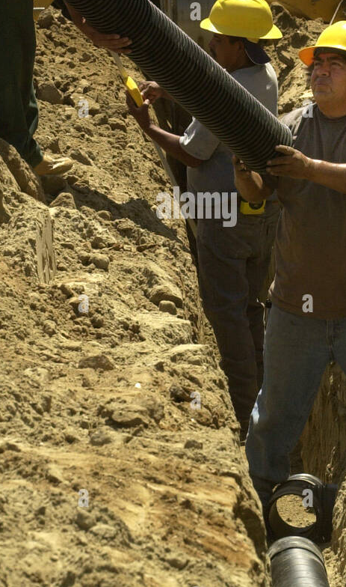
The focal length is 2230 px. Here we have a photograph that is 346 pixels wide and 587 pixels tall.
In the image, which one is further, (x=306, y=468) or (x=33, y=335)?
(x=306, y=468)

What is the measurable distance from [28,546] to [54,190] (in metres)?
5.83

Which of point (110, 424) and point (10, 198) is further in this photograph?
point (10, 198)

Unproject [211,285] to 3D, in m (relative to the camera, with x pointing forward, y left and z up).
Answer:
(12.20, -0.21, 0.04)

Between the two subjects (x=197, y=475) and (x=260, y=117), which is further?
(x=260, y=117)

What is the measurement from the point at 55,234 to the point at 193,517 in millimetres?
4170

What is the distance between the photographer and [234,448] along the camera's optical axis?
281 inches

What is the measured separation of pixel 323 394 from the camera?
43.4 feet

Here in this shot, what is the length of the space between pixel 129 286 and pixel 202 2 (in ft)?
16.7

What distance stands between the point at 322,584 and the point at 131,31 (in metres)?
2.32

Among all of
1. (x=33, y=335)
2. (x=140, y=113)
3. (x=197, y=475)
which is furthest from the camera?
(x=140, y=113)

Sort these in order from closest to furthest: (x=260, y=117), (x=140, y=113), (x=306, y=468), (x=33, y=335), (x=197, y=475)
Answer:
1. (x=197, y=475)
2. (x=33, y=335)
3. (x=260, y=117)
4. (x=140, y=113)
5. (x=306, y=468)

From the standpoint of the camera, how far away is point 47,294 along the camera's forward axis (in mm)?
8695

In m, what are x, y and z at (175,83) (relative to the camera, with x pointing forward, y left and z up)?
(9.16, -0.01, 0.86)

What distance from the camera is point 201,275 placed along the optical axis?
1228 cm

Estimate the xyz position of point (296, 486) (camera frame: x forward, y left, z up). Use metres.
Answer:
(10.27, -0.57, -0.89)

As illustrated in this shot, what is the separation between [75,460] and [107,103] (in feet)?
27.5

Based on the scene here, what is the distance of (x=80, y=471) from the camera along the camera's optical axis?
6.06 m

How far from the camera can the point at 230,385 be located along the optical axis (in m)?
12.6

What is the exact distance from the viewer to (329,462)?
41.7 feet

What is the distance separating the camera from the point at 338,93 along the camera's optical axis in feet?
31.8

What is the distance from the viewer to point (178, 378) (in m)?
7.77

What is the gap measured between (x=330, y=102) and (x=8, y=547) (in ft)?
15.8
